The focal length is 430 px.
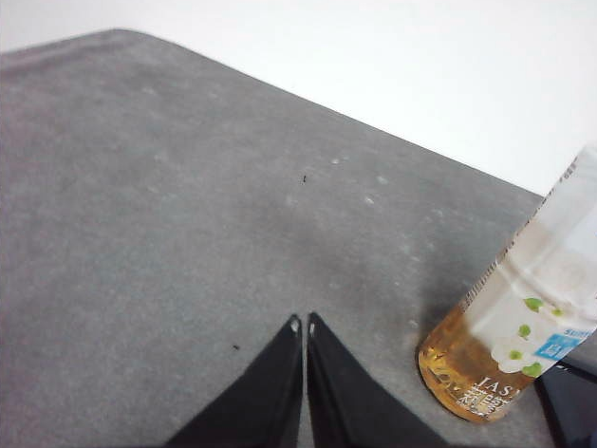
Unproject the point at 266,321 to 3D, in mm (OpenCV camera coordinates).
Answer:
(-21, 64, 282)

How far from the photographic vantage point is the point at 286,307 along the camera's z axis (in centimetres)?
29.8

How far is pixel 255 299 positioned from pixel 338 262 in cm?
9.4

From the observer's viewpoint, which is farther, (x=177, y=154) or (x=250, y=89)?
(x=250, y=89)

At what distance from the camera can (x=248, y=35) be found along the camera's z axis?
64.2 cm

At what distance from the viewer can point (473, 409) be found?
0.265m

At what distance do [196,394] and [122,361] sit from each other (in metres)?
0.042

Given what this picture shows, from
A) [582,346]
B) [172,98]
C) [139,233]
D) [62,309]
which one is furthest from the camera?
[172,98]

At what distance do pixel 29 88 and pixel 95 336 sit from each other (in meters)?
0.300

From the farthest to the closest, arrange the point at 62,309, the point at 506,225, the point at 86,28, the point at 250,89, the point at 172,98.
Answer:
the point at 86,28, the point at 250,89, the point at 506,225, the point at 172,98, the point at 62,309

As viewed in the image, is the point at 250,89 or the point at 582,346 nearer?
the point at 582,346

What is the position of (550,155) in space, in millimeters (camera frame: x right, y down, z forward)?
(386, -106, 659)

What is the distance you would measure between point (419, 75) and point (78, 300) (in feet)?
1.816

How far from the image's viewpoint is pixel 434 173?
0.615 metres

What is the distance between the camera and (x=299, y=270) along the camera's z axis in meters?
0.336

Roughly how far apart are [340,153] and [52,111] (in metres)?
0.319

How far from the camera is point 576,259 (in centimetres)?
20.8

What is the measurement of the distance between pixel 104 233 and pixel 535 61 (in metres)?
0.598

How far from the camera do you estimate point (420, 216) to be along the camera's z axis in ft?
1.597

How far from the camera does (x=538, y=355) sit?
0.236m

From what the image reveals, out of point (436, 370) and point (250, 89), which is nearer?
point (436, 370)

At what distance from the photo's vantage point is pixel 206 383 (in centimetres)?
23.2

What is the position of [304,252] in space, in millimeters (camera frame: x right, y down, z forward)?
(5, 23, 356)
